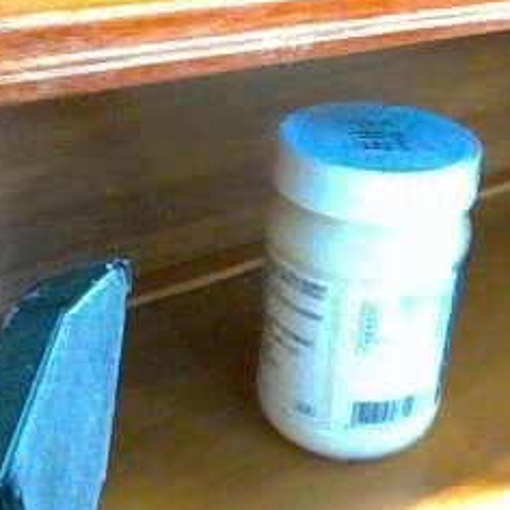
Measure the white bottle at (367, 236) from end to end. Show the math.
Actual span ~ 12.3 cm
Opposite edges: (339, 456), (385, 107)
Apparent span = sqrt((385 - 339)**2 + (456 - 107)**2) = 352 px
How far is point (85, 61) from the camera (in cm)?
17.1
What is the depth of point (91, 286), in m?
0.098
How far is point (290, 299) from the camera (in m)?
0.286
